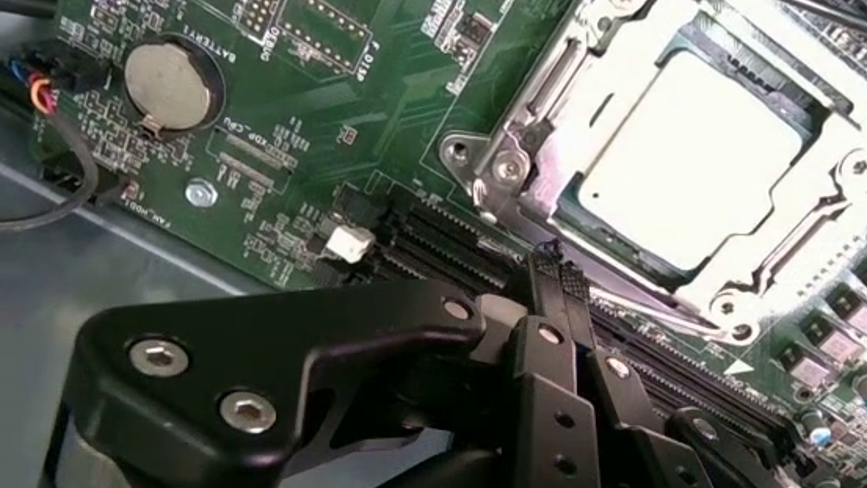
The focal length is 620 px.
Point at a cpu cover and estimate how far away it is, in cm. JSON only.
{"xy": [533, 118], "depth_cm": 14.5}
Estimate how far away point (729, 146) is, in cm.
14.4
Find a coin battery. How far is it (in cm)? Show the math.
Location: (170, 85)
Opposite edges: (125, 92), (223, 76)
Apparent size = sqrt((223 - 125)**2 + (92 - 76)**2) = 99 px
Actual size ~ 2.3 cm
Depth = focal length * actual size / apparent size = 620 * 2.3 / 99 = 14.4 cm
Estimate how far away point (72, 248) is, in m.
0.151
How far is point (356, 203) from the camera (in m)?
0.145
